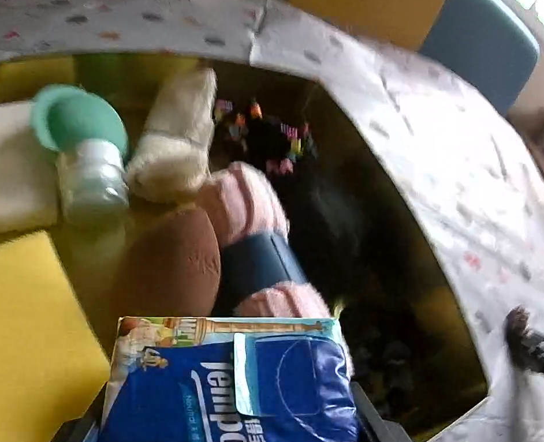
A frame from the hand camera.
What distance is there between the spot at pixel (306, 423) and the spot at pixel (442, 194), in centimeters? 38.0
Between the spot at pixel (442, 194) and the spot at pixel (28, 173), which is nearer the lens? spot at pixel (28, 173)
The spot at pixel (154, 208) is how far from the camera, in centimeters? 20.1
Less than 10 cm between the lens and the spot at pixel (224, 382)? Yes.
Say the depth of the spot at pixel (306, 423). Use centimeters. 7.8
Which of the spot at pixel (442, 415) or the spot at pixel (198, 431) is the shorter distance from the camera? spot at pixel (198, 431)
